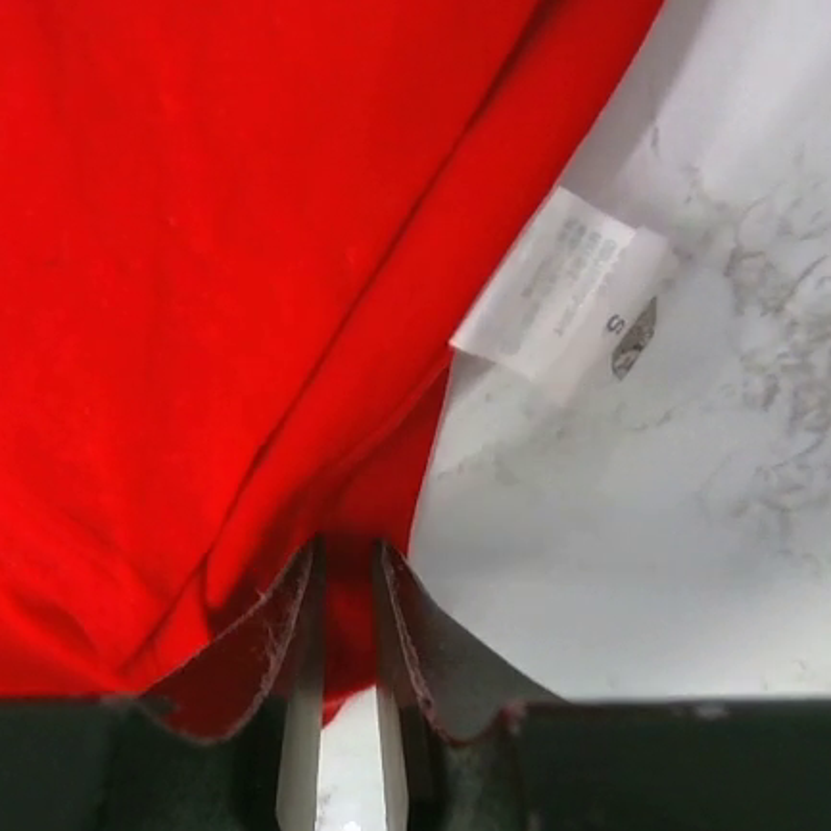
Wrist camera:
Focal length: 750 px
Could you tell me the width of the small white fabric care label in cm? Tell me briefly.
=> It measures about 2.4 centimeters.
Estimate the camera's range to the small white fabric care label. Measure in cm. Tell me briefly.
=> 12.2 centimeters, roughly.
